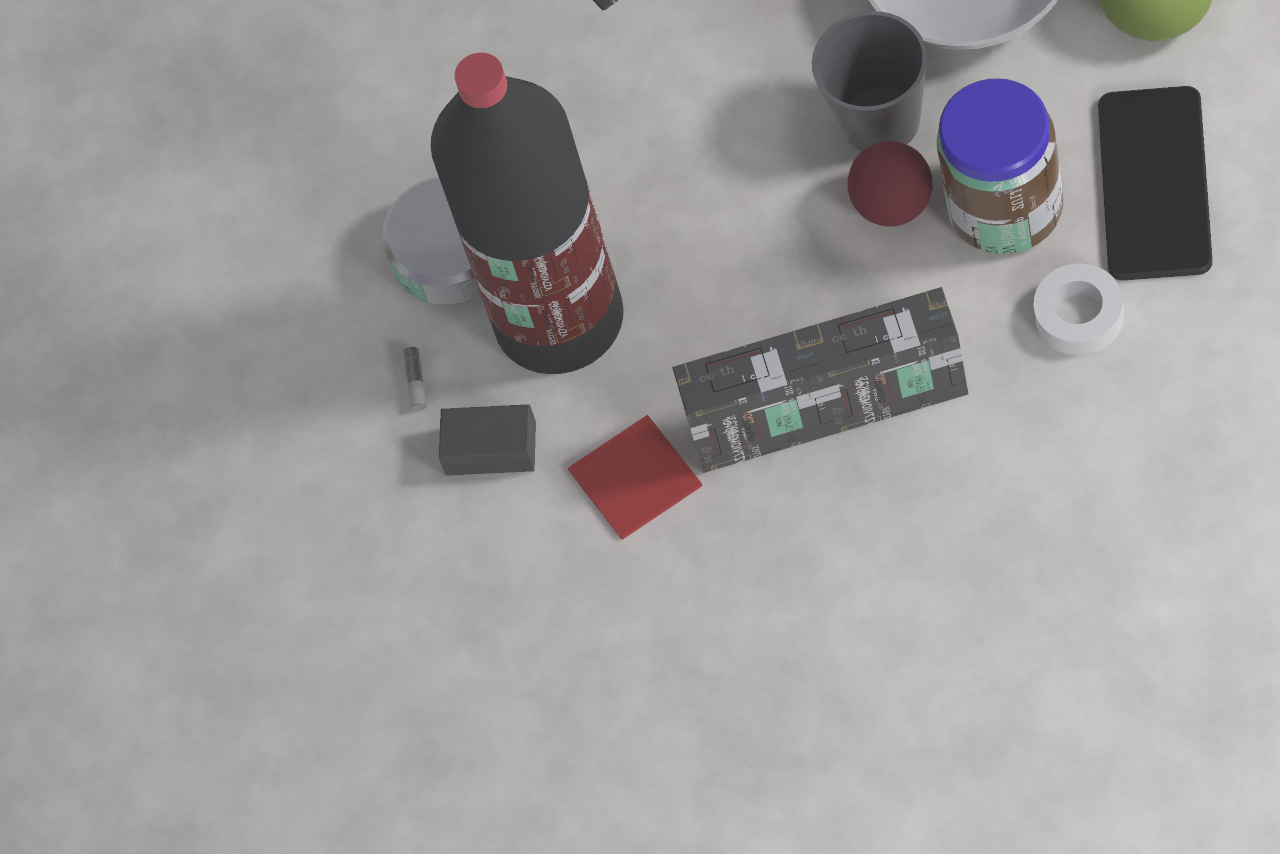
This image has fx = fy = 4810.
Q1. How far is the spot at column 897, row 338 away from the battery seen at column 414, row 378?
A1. ~34 centimeters

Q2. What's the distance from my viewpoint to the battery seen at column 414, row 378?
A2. ~318 centimeters

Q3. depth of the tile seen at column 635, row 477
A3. ~313 centimeters

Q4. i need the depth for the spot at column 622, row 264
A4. ~321 centimeters

